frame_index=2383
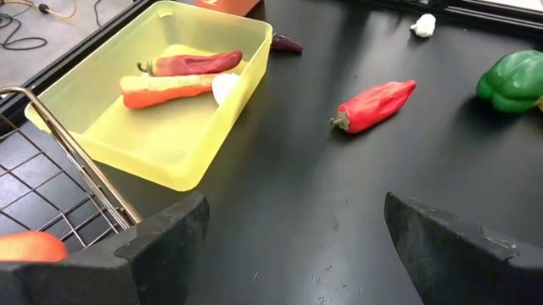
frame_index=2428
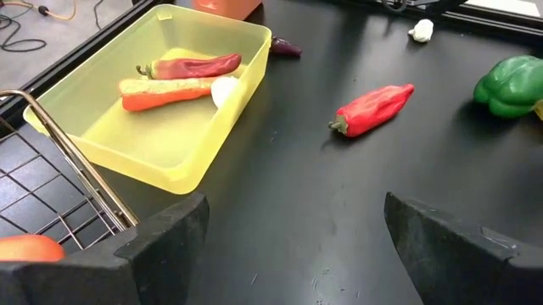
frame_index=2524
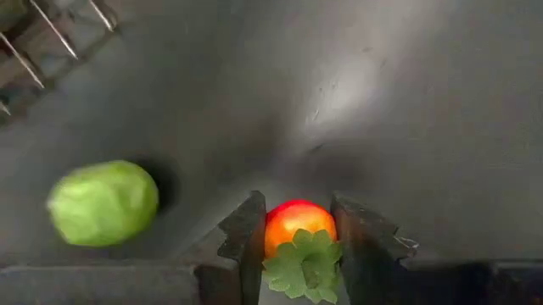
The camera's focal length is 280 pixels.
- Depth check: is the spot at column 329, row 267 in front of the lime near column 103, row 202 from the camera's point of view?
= Yes
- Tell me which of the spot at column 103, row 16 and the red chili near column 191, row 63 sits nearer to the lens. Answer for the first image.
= red chili near column 191, row 63
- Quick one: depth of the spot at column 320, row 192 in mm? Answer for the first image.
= 308
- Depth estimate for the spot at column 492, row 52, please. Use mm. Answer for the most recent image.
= 164
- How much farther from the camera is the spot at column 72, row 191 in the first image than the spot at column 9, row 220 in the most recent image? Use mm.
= 121
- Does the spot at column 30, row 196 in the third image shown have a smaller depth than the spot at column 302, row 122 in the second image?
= Yes
